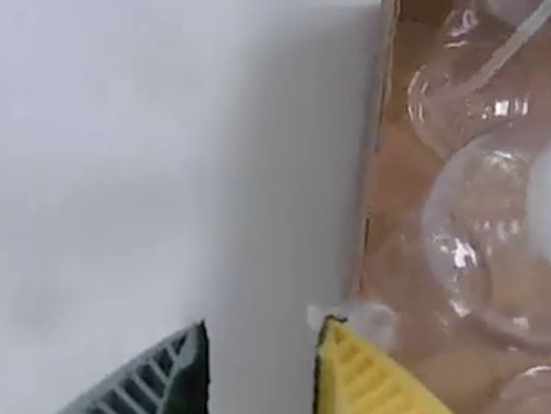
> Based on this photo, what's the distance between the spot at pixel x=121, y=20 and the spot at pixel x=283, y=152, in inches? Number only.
2.7
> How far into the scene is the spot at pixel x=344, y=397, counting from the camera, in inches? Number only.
4.3
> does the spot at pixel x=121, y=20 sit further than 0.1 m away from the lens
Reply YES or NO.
YES
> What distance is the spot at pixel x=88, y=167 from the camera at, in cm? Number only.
21.3
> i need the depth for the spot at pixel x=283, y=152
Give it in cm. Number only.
21.7
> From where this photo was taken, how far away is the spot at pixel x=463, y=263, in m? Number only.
0.209
